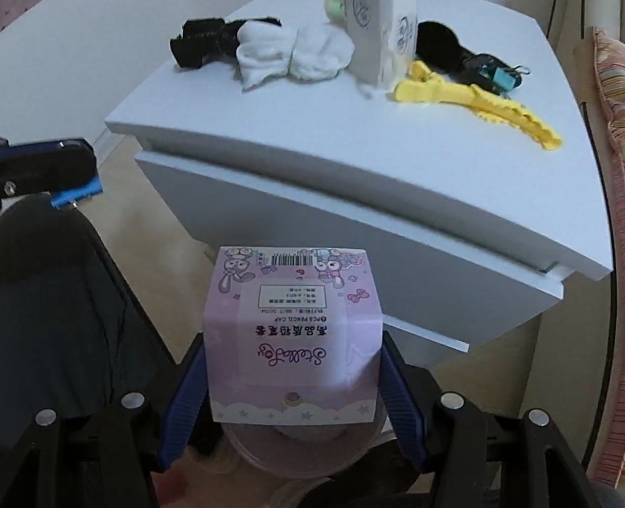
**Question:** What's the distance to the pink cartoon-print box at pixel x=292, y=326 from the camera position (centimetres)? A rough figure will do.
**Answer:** 10 cm

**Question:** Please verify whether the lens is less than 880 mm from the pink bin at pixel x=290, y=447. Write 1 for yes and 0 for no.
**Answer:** 1

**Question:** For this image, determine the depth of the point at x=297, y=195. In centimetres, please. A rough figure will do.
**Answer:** 20 cm

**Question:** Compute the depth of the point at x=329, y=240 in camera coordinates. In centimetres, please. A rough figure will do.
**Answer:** 22 cm

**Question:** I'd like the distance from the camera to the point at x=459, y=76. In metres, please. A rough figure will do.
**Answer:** 0.17 m

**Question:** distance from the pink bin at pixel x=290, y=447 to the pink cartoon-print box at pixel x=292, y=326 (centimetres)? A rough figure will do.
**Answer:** 43 cm

